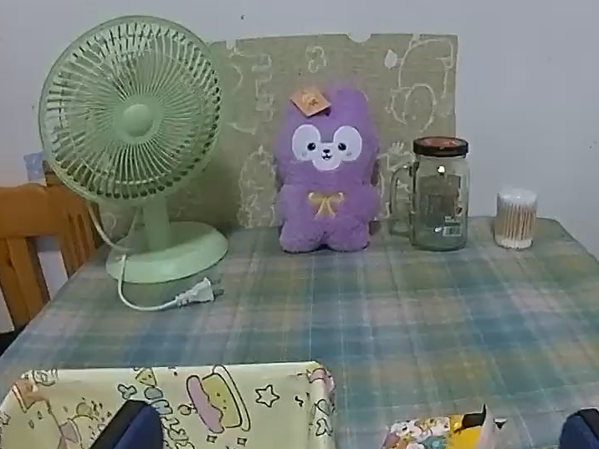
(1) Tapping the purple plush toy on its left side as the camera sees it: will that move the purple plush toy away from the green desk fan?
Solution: yes
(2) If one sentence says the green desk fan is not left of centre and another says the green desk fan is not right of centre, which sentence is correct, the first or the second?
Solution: the second
